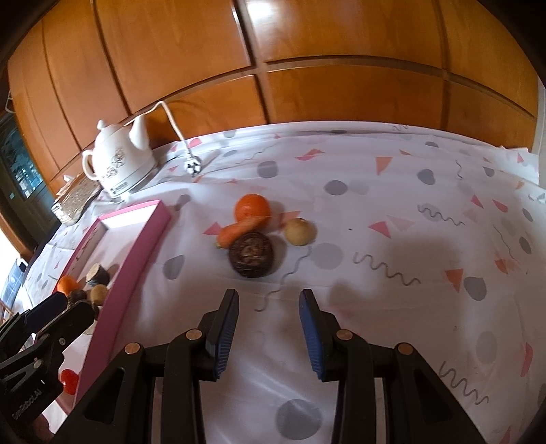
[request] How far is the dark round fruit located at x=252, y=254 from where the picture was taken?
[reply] 0.178 meters.
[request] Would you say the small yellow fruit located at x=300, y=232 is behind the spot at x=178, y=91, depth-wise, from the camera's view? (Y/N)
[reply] N.
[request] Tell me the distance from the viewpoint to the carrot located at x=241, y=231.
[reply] 0.199 meters.
